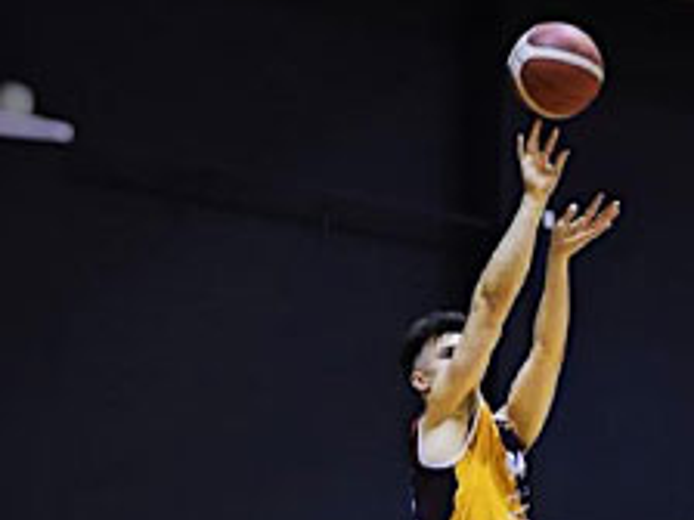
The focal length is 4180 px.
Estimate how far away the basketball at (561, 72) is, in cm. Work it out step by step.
Opposite edges: (555, 21), (555, 122)
Actual size ≈ 15.9 cm
Apparent size = 122 - 21 = 101 px
Distance from the camera = focal length × actual size / apparent size = 4180 × 15.9 / 101 = 658.0 cm
